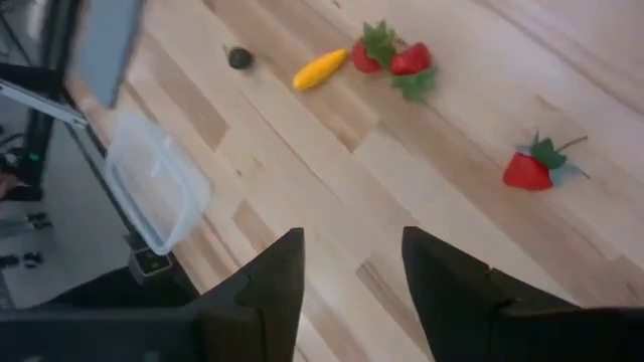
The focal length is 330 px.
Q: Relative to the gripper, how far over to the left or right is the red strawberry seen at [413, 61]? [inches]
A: Right: 2.3 inches
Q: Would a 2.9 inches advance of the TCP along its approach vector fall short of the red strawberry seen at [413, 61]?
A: Yes
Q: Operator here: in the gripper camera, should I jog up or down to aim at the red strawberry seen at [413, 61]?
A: Up
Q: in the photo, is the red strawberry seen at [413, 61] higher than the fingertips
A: Yes
